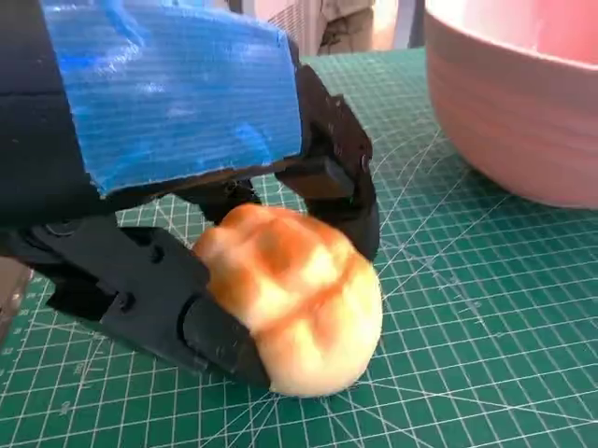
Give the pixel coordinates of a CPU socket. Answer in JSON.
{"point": null}
